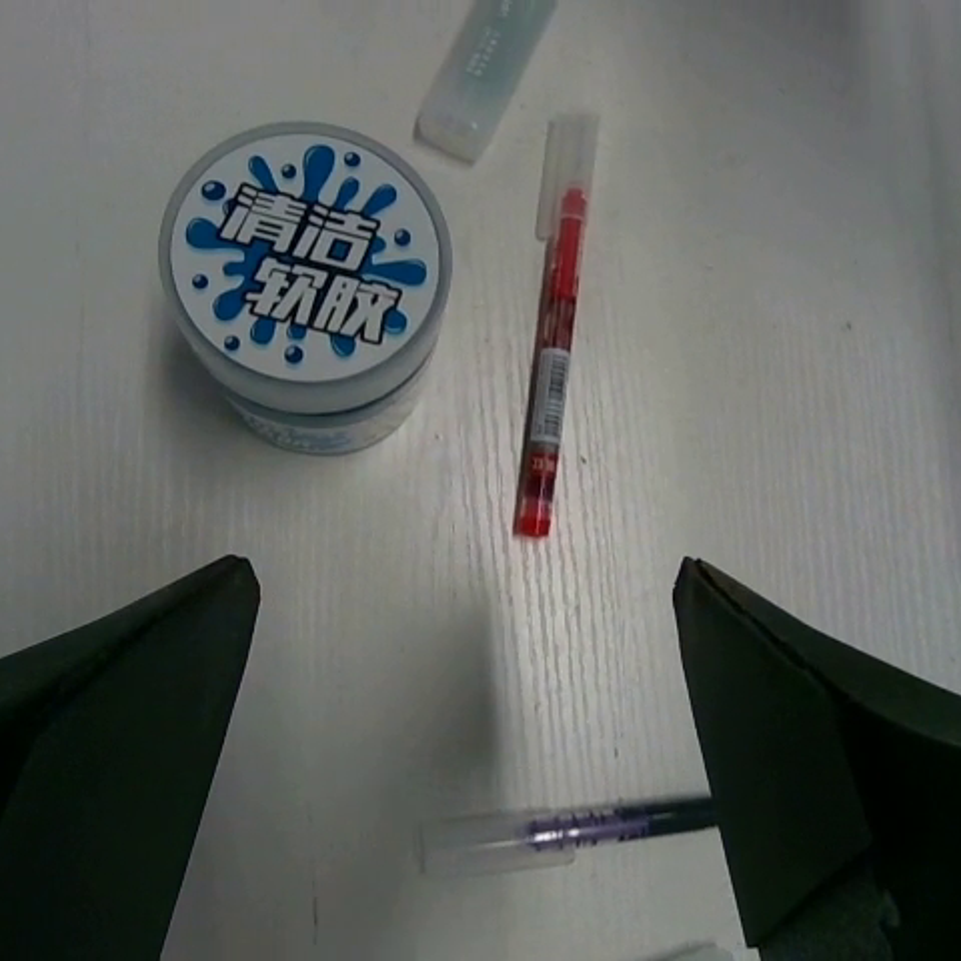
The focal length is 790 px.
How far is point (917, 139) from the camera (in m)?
0.286
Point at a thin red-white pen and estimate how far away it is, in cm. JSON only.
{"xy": [547, 341], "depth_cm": 24.4}
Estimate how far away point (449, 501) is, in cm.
24.0
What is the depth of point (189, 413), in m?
0.230
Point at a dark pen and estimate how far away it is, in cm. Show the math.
Position in the image: (557, 829)
Opposite edges: (565, 810), (569, 862)
Size in the image = √((569 − 565)² + (862 − 810)²) = 52 px
Physical size ≈ 1.5 cm
Depth = focal length × physical size ÷ size in the image = 790 × 1.5 ÷ 52 = 22.8 cm
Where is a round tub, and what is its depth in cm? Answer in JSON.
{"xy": [307, 281], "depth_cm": 17.2}
